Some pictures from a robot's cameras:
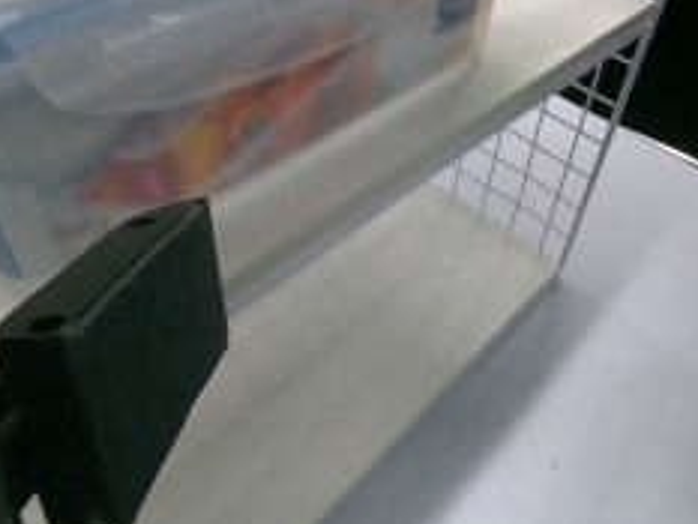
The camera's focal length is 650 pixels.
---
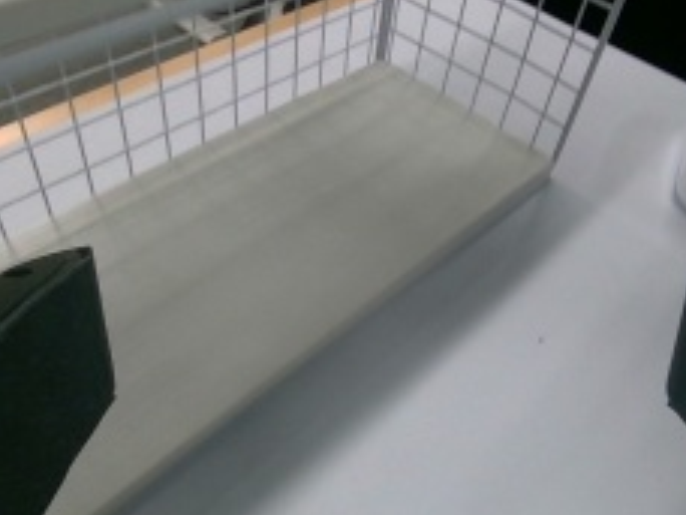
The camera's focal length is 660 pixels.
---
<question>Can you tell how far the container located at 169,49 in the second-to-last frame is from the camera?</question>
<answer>5.4 inches</answer>
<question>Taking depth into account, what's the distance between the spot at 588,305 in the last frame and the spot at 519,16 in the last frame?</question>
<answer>12.9 inches</answer>
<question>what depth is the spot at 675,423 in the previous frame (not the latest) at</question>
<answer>14.1 inches</answer>
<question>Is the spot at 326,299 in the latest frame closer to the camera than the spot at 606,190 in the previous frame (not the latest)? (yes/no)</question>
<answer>Yes</answer>
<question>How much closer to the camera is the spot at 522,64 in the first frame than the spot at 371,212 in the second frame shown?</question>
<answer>5.2 inches</answer>
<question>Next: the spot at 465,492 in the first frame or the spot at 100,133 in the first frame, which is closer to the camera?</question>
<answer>The spot at 100,133 in the first frame</answer>
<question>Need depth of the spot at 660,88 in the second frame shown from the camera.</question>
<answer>20.9 inches</answer>
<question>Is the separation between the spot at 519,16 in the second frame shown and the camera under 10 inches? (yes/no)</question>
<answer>No</answer>
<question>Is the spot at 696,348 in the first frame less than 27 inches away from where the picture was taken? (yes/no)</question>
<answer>Yes</answer>
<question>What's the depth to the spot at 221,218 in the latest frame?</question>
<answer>14.0 inches</answer>
